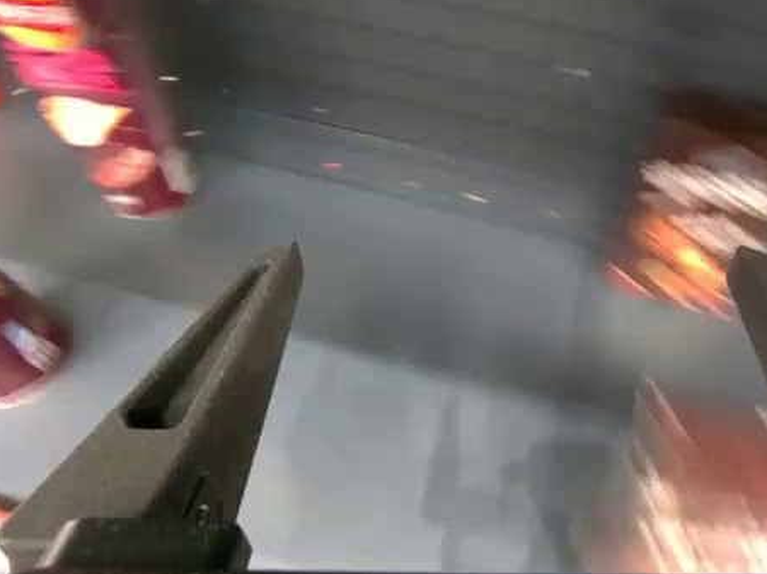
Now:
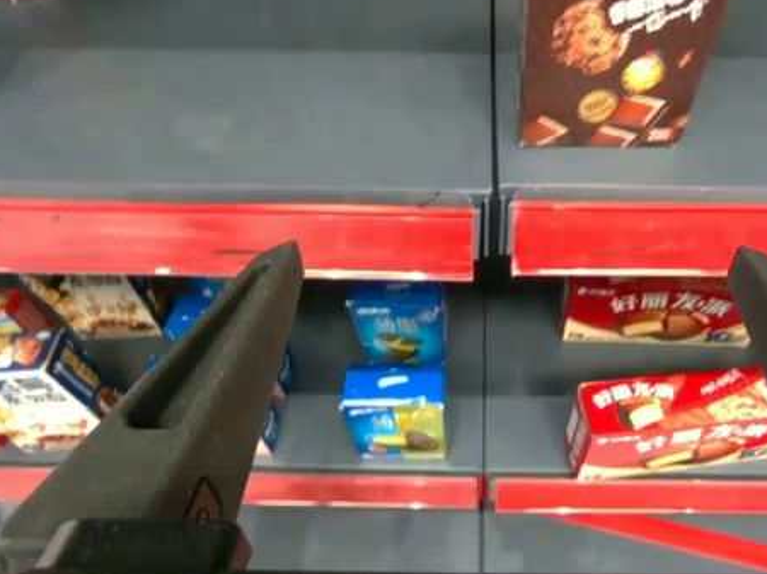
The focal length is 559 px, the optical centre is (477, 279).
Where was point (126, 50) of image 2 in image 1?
hidden
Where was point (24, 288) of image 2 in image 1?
hidden
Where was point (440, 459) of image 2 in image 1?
out of view
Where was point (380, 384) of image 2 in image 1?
out of view
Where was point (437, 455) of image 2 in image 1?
out of view
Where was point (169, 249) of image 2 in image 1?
out of view
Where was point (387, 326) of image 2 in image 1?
hidden
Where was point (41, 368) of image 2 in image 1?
hidden
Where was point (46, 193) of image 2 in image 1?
hidden
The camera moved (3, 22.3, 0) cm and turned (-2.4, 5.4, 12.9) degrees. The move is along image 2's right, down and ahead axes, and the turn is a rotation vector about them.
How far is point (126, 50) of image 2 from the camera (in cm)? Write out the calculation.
Match in image 1: hidden, so can't triangulate
Estimated depth ≈ 38.4 cm
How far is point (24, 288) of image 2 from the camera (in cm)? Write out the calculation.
Match in image 1: hidden, so can't triangulate
Estimated depth ≈ 67.6 cm
